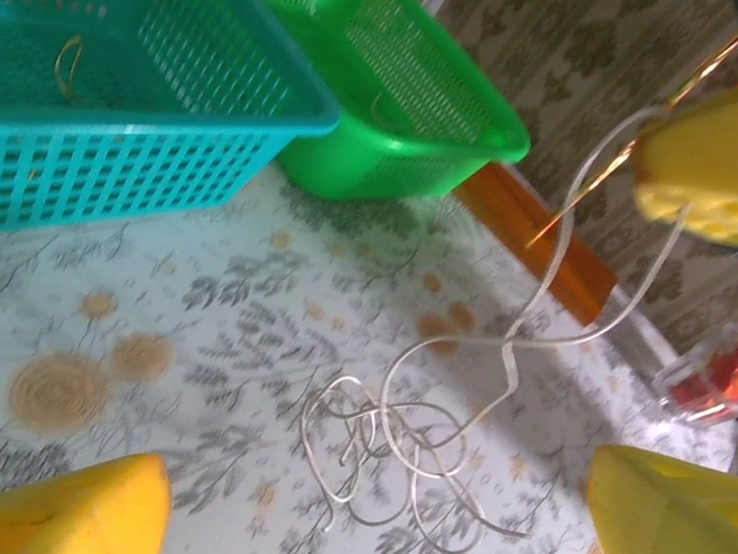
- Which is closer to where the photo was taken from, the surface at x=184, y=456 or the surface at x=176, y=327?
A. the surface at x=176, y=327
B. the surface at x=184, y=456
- B. the surface at x=184, y=456
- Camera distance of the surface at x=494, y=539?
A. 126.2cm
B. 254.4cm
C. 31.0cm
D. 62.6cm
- C. 31.0cm
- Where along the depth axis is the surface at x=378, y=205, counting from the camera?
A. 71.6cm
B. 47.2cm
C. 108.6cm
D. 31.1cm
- B. 47.2cm
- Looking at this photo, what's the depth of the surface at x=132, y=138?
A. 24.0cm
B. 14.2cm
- A. 24.0cm
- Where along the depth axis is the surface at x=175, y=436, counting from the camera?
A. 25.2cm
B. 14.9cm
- A. 25.2cm
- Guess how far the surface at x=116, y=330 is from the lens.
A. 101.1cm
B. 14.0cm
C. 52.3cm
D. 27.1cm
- D. 27.1cm
